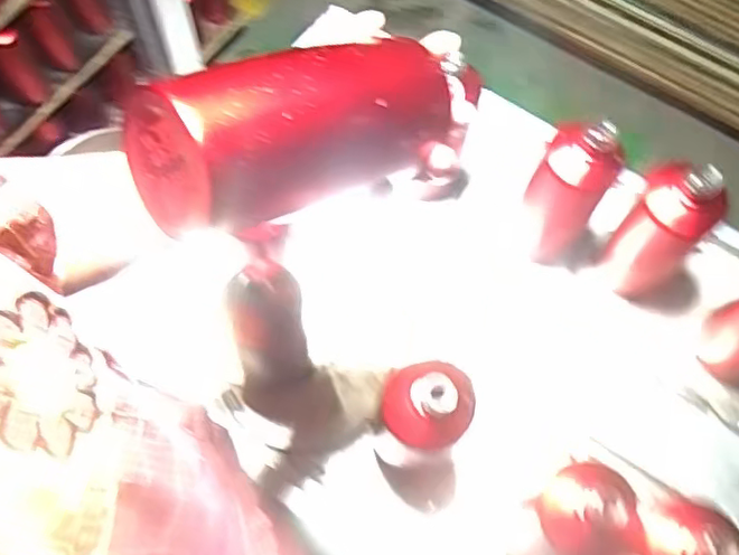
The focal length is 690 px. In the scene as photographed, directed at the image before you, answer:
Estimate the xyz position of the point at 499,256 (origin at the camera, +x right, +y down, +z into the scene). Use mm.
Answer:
(162, -26, 854)

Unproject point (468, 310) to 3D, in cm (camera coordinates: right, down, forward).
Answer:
(12.4, 4.1, 86.1)

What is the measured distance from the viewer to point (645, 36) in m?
1.54

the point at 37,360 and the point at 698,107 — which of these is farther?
the point at 698,107

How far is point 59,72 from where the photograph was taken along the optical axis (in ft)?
4.13

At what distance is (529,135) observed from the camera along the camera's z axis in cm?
83.8

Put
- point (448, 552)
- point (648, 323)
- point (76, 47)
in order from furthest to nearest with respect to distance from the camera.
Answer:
point (76, 47), point (648, 323), point (448, 552)

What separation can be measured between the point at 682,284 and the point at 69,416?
0.68 m

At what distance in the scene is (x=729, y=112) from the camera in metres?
1.58

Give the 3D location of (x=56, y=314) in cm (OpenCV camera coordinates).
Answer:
(-12.9, 1.6, 28.4)

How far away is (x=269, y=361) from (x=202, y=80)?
39.3cm

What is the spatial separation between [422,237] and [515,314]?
155 millimetres

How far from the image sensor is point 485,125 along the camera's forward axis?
855 mm

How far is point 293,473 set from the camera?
67.9cm

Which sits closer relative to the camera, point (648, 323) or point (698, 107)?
point (648, 323)

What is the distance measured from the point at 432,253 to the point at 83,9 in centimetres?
83.7

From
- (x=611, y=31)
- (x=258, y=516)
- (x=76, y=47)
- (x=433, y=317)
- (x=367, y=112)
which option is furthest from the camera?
(x=611, y=31)

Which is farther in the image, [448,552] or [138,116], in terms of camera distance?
[448,552]

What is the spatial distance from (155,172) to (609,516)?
15.65 inches

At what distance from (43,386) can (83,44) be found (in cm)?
116.5

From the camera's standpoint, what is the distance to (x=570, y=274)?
2.661 feet

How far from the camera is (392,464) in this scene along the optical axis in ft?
2.18

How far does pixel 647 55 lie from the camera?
158.4cm
